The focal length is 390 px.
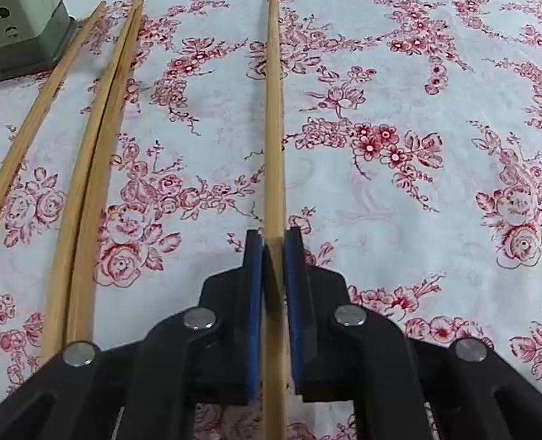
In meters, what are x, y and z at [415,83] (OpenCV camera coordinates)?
(0.072, -0.065, 0.175)

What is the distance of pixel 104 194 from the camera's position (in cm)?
15.0

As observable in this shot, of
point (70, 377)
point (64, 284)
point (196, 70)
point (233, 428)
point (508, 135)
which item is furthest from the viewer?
point (196, 70)

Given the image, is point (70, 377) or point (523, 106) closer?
point (70, 377)

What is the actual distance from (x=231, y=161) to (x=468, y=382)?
0.398 feet

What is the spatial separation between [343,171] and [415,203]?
31mm

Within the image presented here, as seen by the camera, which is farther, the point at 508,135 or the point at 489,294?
the point at 508,135

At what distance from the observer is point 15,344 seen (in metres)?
0.118

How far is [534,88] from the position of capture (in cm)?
17.0

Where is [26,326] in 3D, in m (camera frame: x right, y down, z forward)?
(-0.090, 0.044, 0.122)

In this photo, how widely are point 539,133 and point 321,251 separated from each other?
0.124 metres

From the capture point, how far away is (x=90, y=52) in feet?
0.664

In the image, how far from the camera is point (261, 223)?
14.1cm

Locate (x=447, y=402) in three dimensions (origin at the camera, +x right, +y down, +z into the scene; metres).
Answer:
(0.032, 0.036, 0.062)

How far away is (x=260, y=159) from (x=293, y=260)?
6.4 centimetres

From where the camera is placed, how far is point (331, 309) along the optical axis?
0.084m

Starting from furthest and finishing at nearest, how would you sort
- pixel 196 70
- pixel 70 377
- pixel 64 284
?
pixel 196 70 → pixel 64 284 → pixel 70 377

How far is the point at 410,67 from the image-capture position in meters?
0.181

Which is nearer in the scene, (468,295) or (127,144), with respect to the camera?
(468,295)

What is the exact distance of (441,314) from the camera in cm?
11.9

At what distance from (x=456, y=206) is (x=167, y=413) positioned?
0.125 meters

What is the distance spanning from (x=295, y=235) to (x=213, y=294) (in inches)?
1.39

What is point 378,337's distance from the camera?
7.3cm
